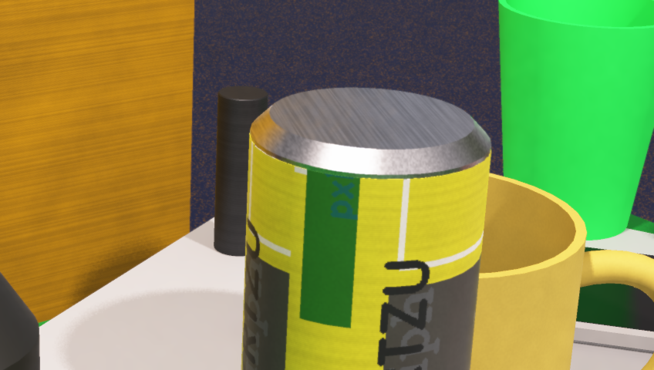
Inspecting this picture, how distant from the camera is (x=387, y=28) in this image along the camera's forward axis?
178.78 inches

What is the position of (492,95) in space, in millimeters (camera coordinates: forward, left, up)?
(3882, -445, 240)

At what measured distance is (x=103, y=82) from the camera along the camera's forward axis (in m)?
0.882

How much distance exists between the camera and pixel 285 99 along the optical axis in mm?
324

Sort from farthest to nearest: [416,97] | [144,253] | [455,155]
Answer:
[144,253]
[416,97]
[455,155]

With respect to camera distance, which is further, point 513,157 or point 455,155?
point 513,157

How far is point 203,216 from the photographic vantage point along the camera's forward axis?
2.942 m

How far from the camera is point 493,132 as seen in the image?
11.720 ft

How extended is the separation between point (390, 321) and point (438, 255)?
0.017 meters

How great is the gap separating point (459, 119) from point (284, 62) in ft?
12.430

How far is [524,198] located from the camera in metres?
0.444

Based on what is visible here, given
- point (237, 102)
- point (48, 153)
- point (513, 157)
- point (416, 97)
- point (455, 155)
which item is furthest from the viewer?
point (48, 153)

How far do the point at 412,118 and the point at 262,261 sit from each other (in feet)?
0.149

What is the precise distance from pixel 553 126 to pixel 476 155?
0.979 ft

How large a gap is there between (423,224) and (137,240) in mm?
653

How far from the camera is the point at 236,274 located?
0.563 metres

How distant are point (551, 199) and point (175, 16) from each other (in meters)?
0.506

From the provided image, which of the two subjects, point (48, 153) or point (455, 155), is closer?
point (455, 155)

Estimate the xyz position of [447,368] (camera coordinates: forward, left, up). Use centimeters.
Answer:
(31.7, -2.7, -4.0)

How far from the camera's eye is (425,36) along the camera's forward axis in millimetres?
4463

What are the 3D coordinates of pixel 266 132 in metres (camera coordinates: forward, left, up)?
(0.308, 0.013, 0.011)

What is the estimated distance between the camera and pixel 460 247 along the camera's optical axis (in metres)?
0.307
